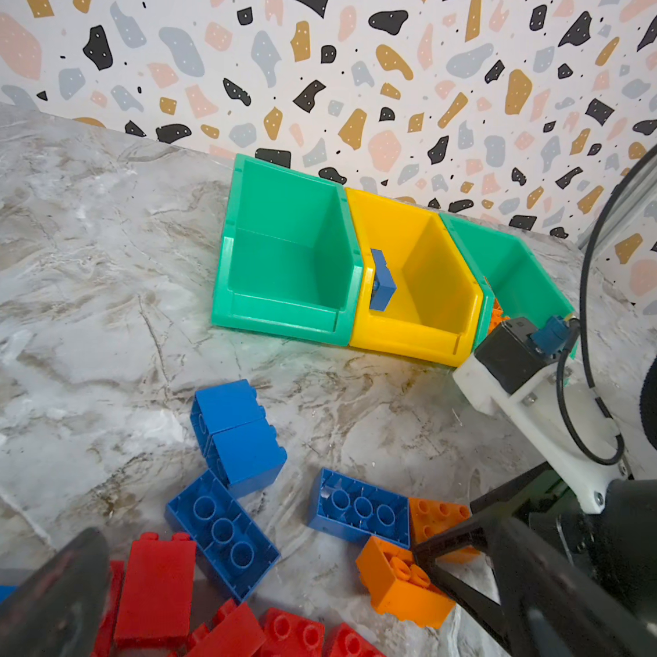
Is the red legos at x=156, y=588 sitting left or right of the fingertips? Left.
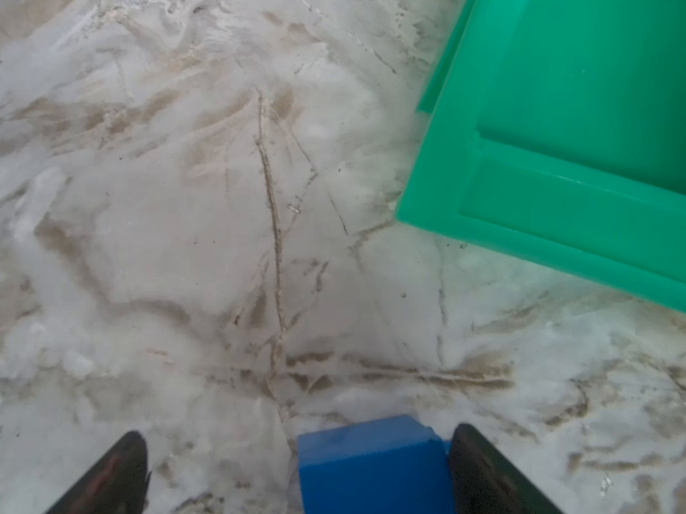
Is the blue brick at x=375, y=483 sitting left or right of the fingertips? Right.
